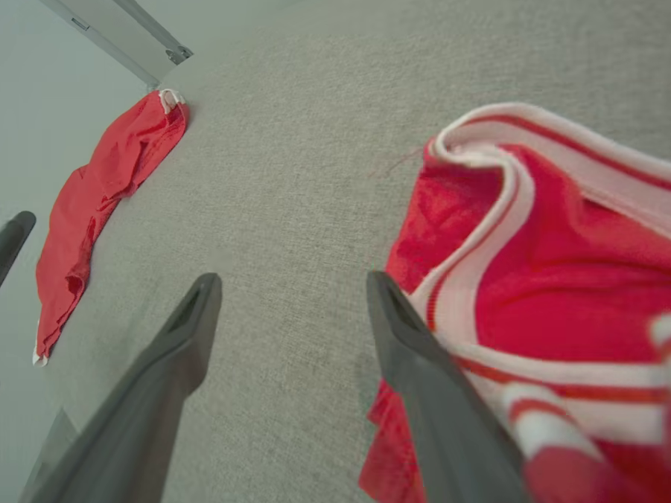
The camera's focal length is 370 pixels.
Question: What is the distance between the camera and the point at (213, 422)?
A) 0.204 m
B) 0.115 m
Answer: A)

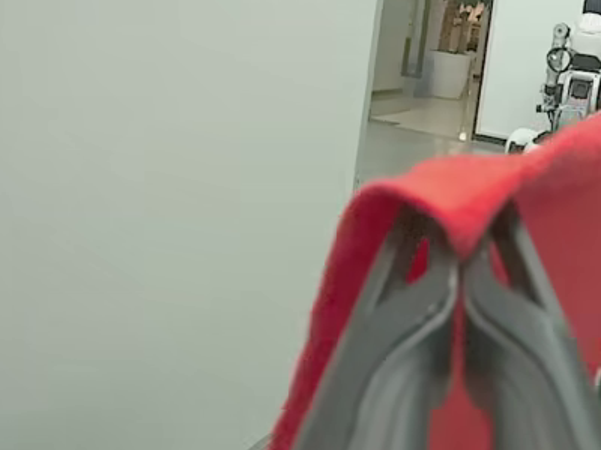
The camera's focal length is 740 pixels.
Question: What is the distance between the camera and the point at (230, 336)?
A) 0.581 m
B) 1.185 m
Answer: B)

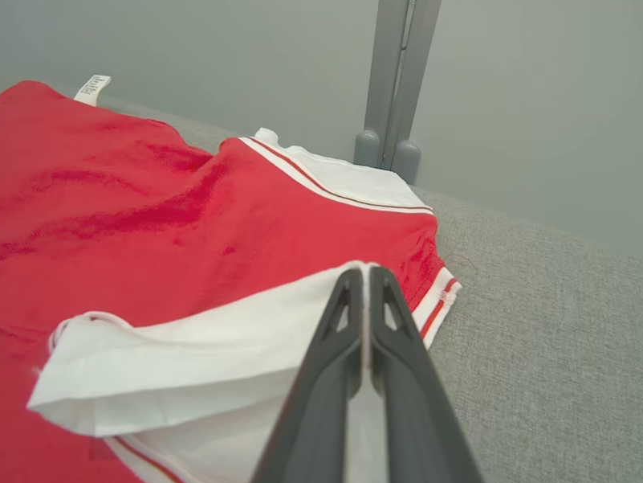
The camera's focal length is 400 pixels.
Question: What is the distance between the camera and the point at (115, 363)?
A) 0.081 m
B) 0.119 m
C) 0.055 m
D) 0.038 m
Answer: B)

